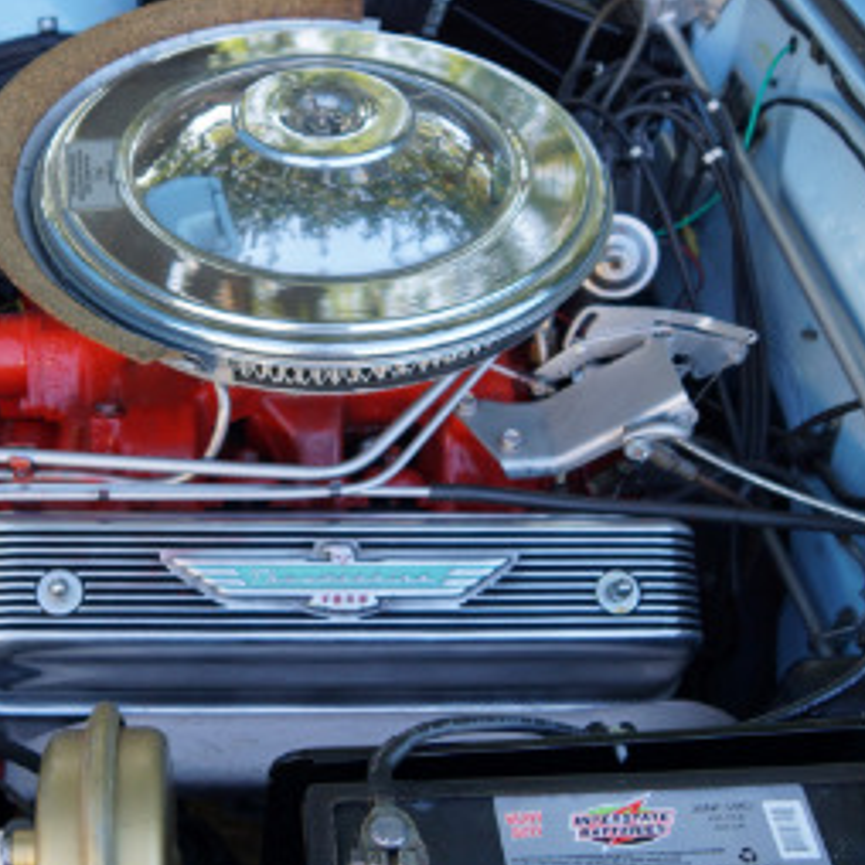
What is the depth value of the ribbed aluminum valve cover located at (x=318, y=611)?
[A] 63.6 cm
[B] 43.8 cm
[C] 92.5 cm
[D] 134.4 cm
[C]
For the log: distance between the ribbed aluminum valve cover located at (x=318, y=611) and pixel (x=747, y=604)?
[A] 19.1 cm
[B] 33.9 cm
[B]
is the air filter element further away than 220 cm from cam
[A] No
[B] Yes
[A]
From where this photo was taken, how far away is pixel (x=103, y=56)?
[A] 154.2 cm
[B] 109.9 cm
[B]
How long would a straight line from the air filter element located at (x=308, y=206) to pixel (x=103, y=56) be?
[A] 131.8 cm
[B] 21.5 cm
[C] 39.4 cm
[D] 72.1 cm
[B]
What's the camera's distance to pixel (x=441, y=274)?
[A] 134.5 cm
[B] 93.8 cm
[C] 192.8 cm
[D] 276.3 cm
[B]
What's the distance between pixel (x=441, y=274) and pixel (x=812, y=795)?
[A] 63.7 cm
[B] 33.4 cm
[C] 9.1 cm
[D] 17.5 cm
[B]
